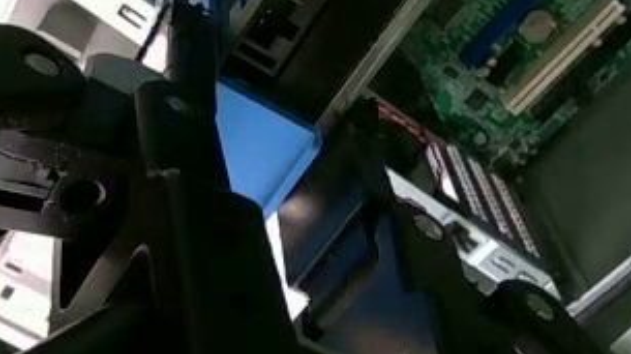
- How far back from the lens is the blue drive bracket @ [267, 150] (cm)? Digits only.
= 15.2
